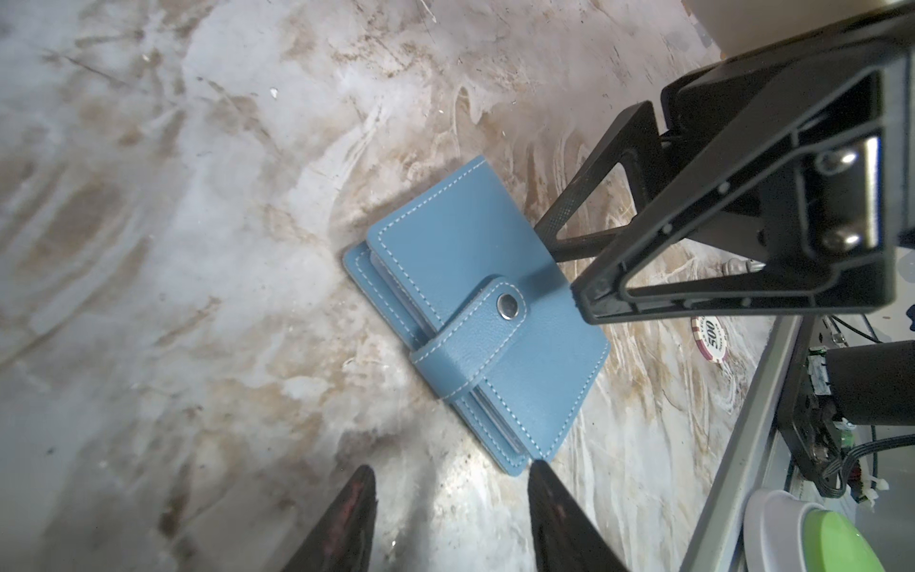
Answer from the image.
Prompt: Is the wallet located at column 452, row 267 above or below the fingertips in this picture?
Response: In the picture, the wallet located at column 452, row 267 is above the fingertips.

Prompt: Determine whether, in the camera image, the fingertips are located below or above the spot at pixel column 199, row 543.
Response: The fingertips appear above the spot at pixel column 199, row 543 in the camera image.

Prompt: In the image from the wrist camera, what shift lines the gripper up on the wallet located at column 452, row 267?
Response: Move 0.2 centimetres right and 4.4 centimetres up to align with the wallet.

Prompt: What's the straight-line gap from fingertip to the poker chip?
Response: It measures 23.3 centimetres.

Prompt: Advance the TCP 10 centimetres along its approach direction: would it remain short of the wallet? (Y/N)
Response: N

